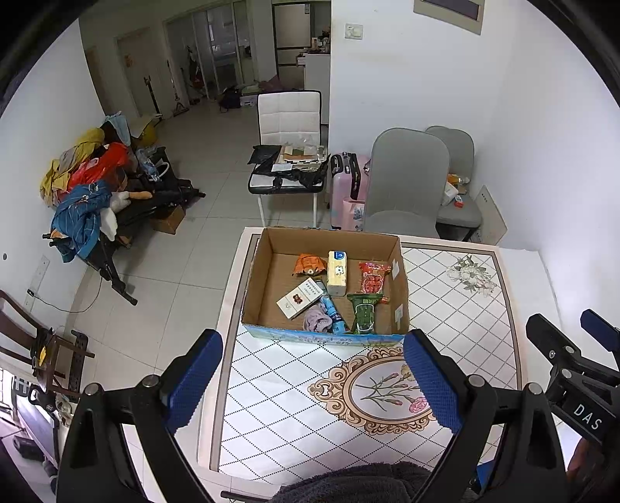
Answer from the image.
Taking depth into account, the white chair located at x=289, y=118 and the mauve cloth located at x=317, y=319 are 1.359 m apart.
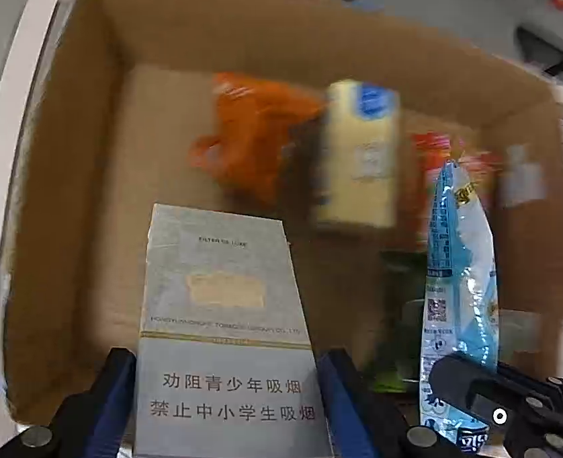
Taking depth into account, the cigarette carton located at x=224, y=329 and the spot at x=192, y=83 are 0.239 m apart.
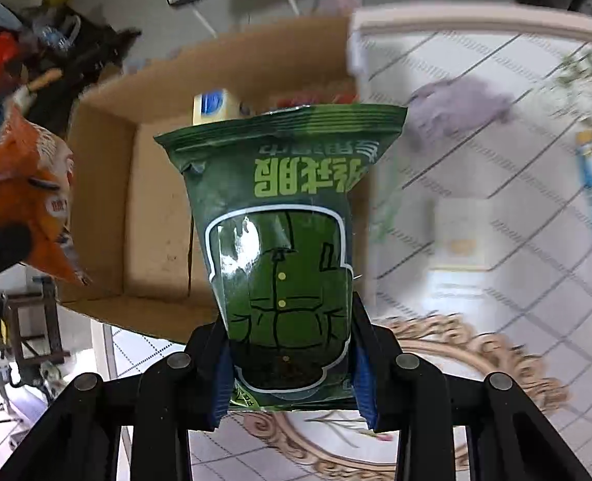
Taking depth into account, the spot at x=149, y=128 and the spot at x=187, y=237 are 0.176 m apart.
